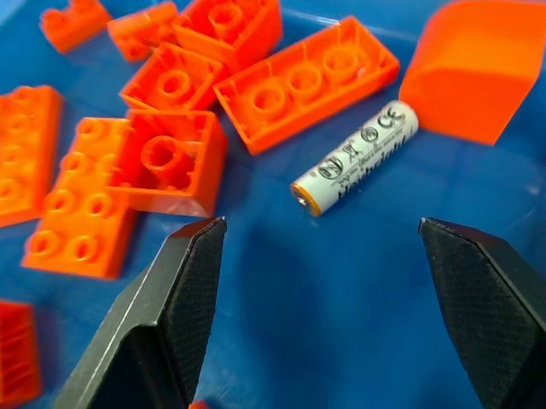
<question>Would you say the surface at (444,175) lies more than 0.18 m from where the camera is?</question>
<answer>nope</answer>
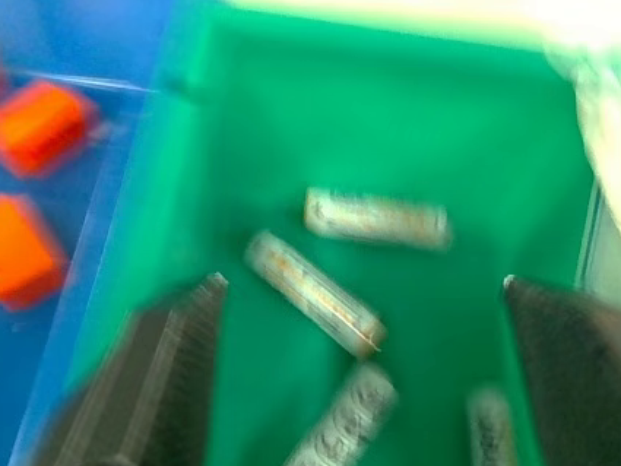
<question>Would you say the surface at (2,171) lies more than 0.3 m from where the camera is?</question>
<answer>nope</answer>
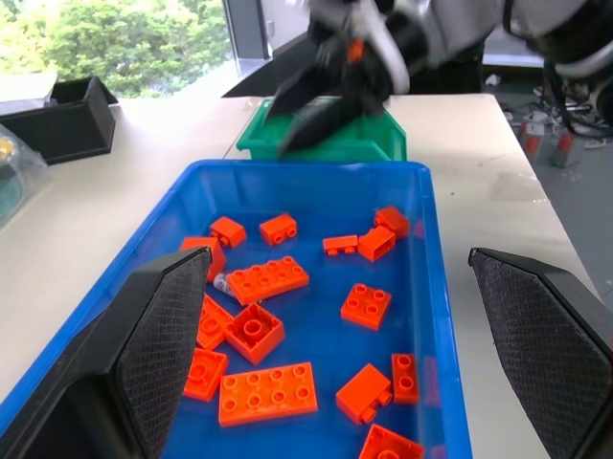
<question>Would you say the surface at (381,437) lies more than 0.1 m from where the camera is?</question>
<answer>yep</answer>
